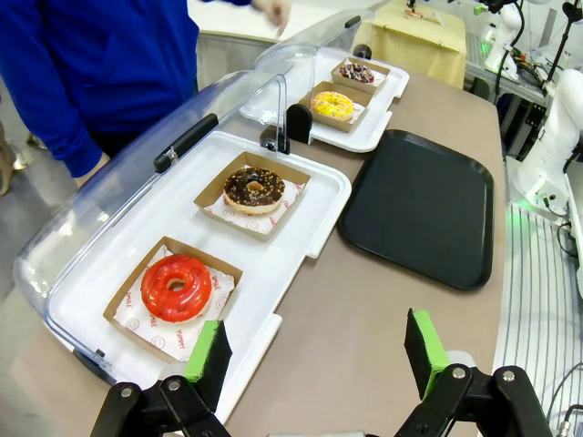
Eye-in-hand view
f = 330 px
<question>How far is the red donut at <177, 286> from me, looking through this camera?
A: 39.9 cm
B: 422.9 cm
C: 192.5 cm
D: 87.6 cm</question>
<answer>A</answer>
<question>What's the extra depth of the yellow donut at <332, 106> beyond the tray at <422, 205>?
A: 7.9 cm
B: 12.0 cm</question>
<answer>B</answer>
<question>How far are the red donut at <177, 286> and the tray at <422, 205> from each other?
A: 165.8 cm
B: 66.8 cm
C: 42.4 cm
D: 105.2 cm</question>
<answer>C</answer>
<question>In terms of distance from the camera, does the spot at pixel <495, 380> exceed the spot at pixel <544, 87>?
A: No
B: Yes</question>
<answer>A</answer>
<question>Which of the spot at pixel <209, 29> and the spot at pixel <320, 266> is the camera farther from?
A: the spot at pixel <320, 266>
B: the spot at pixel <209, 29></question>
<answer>B</answer>
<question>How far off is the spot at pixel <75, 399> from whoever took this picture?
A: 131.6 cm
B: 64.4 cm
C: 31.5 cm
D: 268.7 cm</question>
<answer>C</answer>
